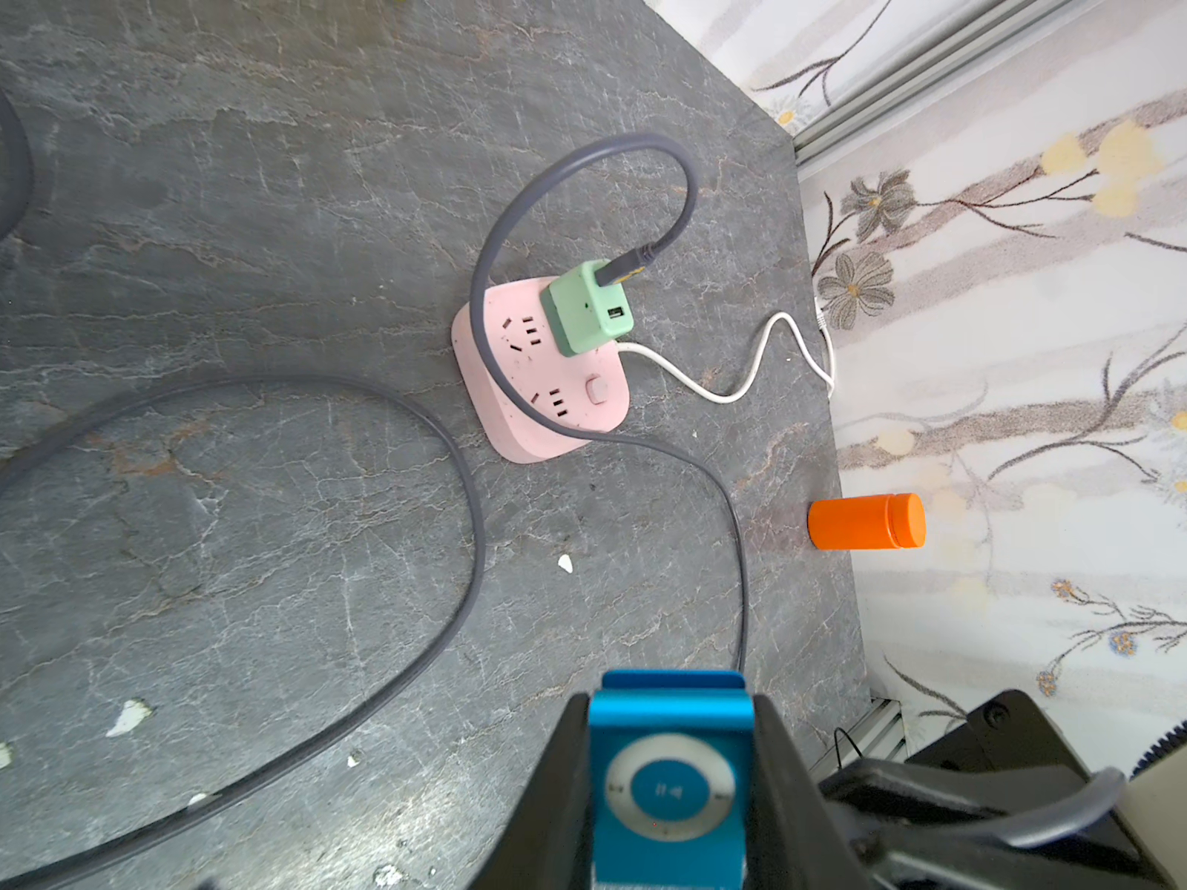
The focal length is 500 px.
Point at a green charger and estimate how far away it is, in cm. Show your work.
Pixel: (588, 310)
Edges: (548, 323), (623, 290)
Size in the image = sqrt((623 - 548)**2 + (323 - 290)**2) = 82 px
Real size ~ 4.9 cm
Depth = focal length * real size / size in the image = 500 * 4.9 / 82 = 29.9 cm
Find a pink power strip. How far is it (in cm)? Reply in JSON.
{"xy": [578, 387], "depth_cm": 31.0}
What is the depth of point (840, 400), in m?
0.721
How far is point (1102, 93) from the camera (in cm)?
52.9
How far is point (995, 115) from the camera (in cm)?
59.5
